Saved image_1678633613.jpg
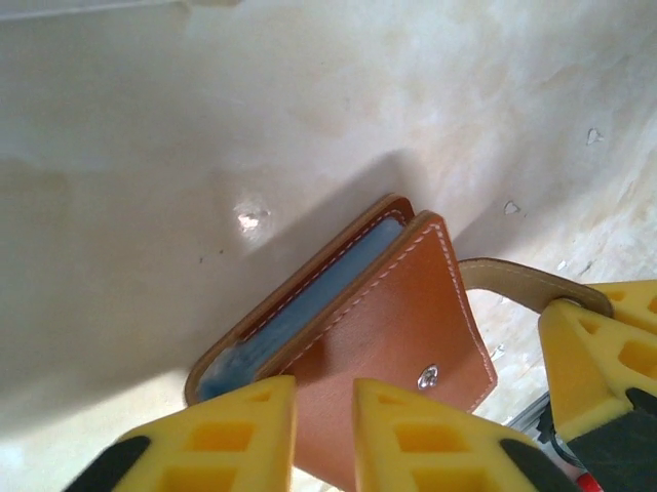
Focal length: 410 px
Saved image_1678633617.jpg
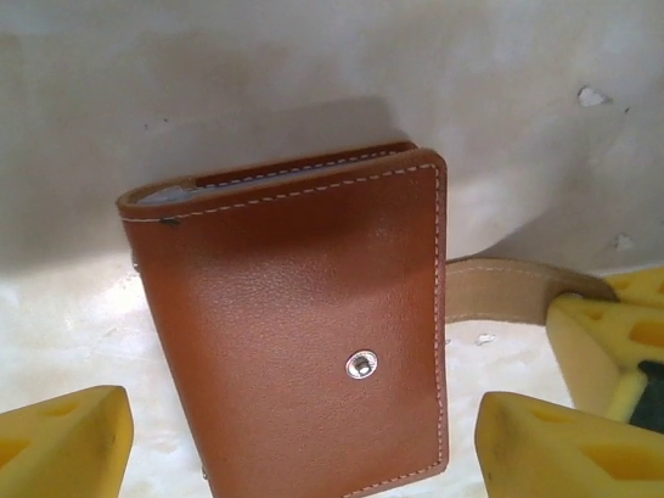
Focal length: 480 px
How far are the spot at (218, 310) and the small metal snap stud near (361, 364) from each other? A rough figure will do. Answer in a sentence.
Measured point to point, the spot at (218, 310) and the small metal snap stud near (361, 364) are 4 centimeters apart.

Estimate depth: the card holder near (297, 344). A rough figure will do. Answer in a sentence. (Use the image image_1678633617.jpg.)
The camera sees the card holder near (297, 344) at a depth of 12 centimeters.

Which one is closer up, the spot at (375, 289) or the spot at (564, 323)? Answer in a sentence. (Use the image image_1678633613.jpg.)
In the depth comparison of the spot at (375, 289) and the spot at (564, 323), the closer one is the spot at (375, 289).

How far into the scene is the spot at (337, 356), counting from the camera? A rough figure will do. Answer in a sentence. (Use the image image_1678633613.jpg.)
The estimated depth of the spot at (337, 356) from the camera is 10 centimeters.

